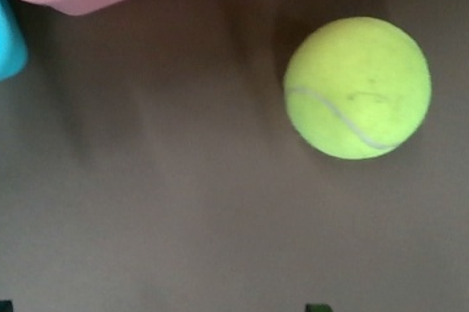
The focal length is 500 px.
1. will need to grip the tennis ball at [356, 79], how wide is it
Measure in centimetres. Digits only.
6.4
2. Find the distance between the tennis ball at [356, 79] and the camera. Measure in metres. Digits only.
0.215
